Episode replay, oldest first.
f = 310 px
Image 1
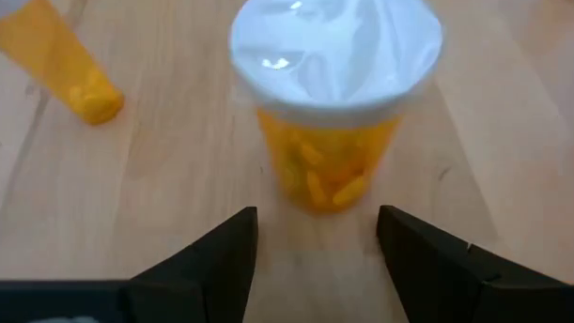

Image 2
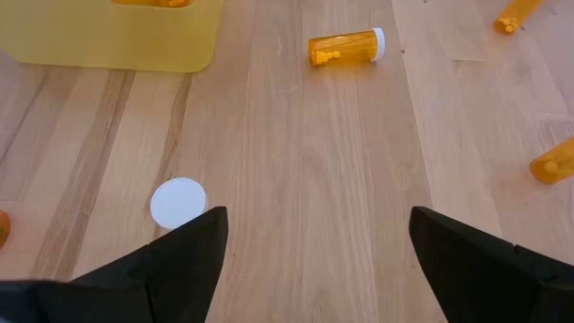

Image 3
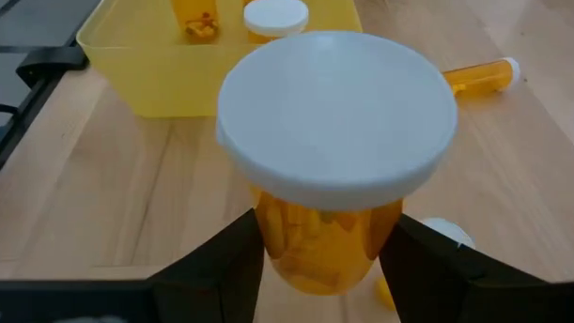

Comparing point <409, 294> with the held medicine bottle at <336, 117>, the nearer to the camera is the held medicine bottle at <336, 117>.
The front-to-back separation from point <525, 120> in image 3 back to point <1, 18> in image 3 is 168.7 centimeters.
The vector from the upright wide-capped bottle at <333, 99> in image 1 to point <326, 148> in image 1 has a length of 1.7 centimeters.
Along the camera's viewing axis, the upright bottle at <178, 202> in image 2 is 14.4 centimeters out.
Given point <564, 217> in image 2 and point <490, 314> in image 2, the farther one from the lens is point <564, 217> in image 2.
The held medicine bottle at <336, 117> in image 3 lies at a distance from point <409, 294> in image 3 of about 5.4 centimeters.
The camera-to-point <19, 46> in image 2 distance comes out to 23.5 centimeters.
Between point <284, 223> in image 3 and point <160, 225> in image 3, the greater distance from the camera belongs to point <160, 225> in image 3.
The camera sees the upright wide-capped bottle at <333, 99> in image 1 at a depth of 6.0 centimeters.
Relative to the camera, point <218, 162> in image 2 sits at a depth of 22.1 centimeters.
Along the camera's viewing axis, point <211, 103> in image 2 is 24.5 centimeters out.
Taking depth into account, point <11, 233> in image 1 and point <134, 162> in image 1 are 5.0 centimeters apart.
